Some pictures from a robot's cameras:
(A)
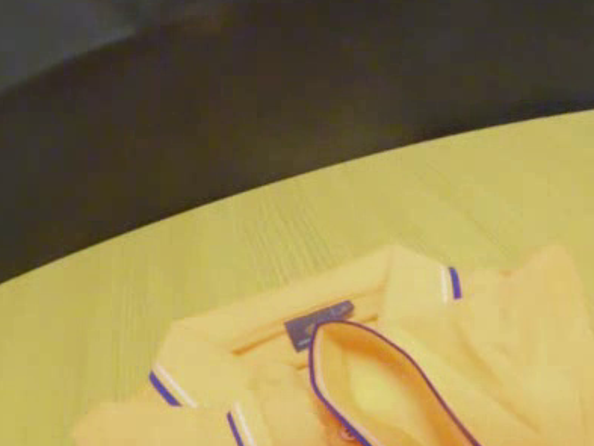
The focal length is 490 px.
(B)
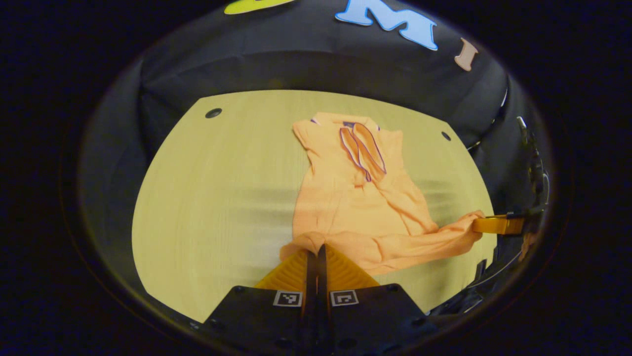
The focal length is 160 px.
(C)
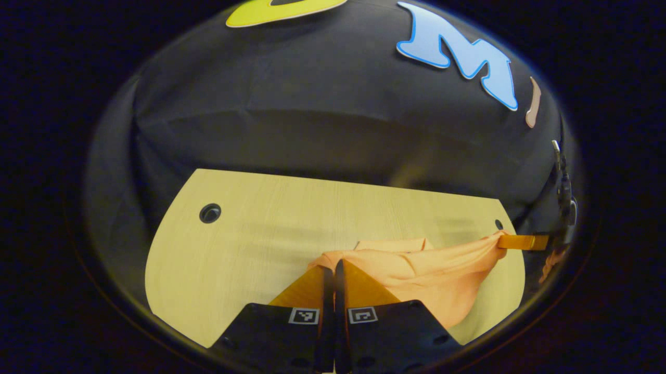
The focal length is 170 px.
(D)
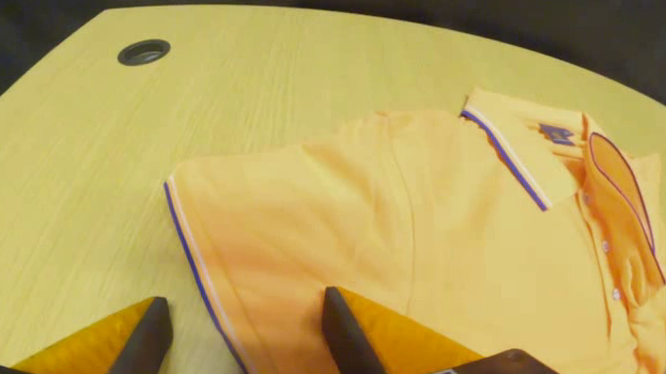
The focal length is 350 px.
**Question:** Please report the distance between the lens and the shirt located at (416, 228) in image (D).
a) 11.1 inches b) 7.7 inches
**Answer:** b)

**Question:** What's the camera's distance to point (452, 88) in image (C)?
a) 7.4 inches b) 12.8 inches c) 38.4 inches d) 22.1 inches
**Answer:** b)

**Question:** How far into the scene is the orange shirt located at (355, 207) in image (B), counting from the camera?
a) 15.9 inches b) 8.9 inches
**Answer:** b)

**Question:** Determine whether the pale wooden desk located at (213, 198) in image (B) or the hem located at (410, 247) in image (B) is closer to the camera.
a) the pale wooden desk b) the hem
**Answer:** b)

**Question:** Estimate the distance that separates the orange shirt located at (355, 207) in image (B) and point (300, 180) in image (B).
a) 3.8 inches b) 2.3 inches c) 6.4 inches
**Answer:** a)

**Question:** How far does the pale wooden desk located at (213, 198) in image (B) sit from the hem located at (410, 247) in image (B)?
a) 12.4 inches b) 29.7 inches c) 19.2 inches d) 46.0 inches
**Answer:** a)

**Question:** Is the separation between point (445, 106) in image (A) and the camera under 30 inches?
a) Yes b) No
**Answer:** a)

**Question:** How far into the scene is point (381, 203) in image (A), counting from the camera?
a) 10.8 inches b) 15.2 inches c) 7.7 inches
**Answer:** b)

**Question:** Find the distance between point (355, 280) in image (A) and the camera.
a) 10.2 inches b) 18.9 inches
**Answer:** a)

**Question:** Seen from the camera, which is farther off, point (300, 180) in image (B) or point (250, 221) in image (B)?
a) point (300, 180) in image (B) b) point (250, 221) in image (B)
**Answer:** a)

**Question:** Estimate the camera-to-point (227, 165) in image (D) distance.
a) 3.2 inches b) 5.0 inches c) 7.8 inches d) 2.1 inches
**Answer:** c)

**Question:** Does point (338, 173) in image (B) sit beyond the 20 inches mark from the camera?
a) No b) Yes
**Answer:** a)

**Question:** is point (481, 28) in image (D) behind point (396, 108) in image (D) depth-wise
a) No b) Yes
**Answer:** b)

